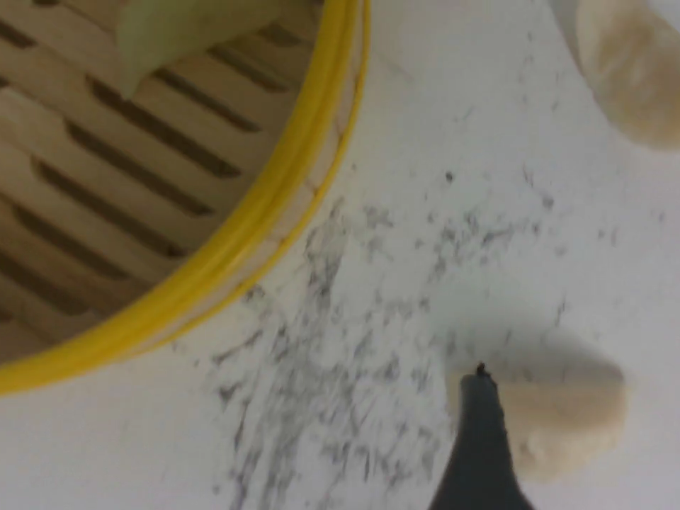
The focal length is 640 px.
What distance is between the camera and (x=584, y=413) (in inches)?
8.04

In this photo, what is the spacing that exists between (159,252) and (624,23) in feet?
0.552

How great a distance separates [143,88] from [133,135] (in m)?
0.015

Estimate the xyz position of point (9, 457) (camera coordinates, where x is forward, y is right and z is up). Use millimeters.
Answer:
(229, -115, -71)

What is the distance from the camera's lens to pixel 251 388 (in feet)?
0.733

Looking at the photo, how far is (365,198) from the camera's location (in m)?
0.225

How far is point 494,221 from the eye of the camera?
0.220m

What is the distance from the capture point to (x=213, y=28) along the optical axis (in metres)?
0.193

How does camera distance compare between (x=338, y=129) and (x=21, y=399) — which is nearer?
(x=338, y=129)

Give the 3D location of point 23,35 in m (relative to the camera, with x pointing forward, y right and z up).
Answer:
(0.214, -0.102, 0.071)

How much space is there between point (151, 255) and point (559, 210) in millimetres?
135

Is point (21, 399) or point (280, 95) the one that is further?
point (21, 399)

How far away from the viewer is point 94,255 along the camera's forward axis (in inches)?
8.02

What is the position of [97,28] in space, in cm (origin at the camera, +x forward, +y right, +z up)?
(20.9, -7.6, 7.1)

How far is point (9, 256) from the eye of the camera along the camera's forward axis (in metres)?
0.208

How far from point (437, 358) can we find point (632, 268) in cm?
7.3

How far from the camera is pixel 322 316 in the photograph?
22.3 centimetres

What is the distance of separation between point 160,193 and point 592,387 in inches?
6.08

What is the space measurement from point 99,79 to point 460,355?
148 mm

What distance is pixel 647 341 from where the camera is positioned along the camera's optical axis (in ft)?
0.699
